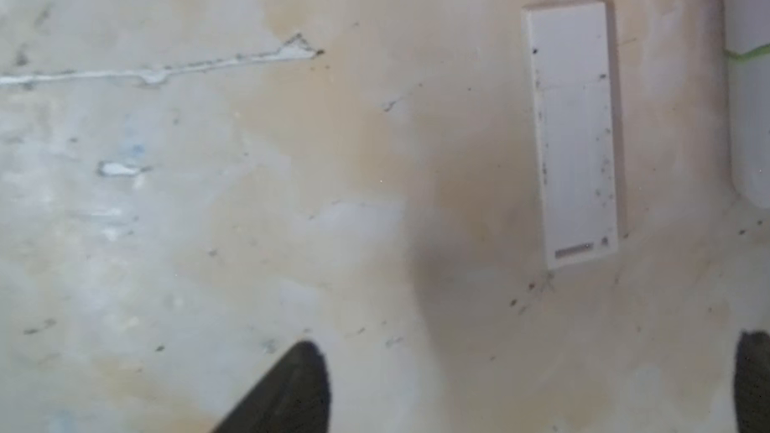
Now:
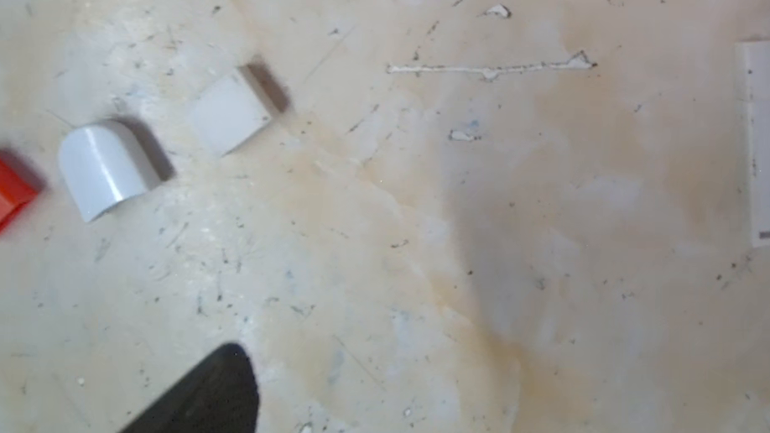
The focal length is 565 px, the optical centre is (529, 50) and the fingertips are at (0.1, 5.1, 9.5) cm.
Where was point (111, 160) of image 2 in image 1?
out of view
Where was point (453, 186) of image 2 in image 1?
[115, 240]
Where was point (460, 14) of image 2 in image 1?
out of view
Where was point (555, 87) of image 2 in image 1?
[262, 88]
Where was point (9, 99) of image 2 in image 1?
out of view
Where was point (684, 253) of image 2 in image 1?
[466, 280]
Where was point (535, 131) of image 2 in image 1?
[237, 151]
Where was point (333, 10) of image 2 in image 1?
out of view
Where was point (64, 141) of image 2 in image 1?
out of view
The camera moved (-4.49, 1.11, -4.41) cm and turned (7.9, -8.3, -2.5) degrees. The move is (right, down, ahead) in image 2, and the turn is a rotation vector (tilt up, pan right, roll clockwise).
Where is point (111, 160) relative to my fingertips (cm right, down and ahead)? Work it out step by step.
Same point in image 1: out of view, so can't triangulate
Depth ≈ 14.2 cm
Right of the camera ≈ -10.5 cm
Down from the camera ≈ 2.6 cm
Offset = (right, down, depth) - fingertips = (-10.5, 2.6, 14.2) - (0.1, 5.1, 9.5) = (-10.6, -2.5, 4.7) cm
Would the fingertips close on that exact spot? no
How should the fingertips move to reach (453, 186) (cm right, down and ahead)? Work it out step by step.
Same point in image 1: (115, 240)
Lens distortion: small
Corrected for the turn = (115, 240) rotated by (-7.9, 8.3, 2.5) degrees = (203, 293)
Disparity in x = 203 - 453 = -250 px
Pixels from centre = 203 - 529 = -326 px
Depth = (focal length * move right - pixels from centre * move ahead) / disparity = (565 * (-4.49) - (-326) * (-4.41)) / (-250) = (-2536.85 - 1437.66) / (-250) = -3974.51 / (-250) = 15.9 cm
Right of the camera ≈ -2.1 cm
Down from the camera ≈ 3.6 cm
Offset = (right, down, depth) - fingertips = (-2.1, 3.6, 15.9) - (0.1, 5.1, 9.5) = (-2.2, -1.5, 6.4) cm
Would the fingertips close on that exact spot? no
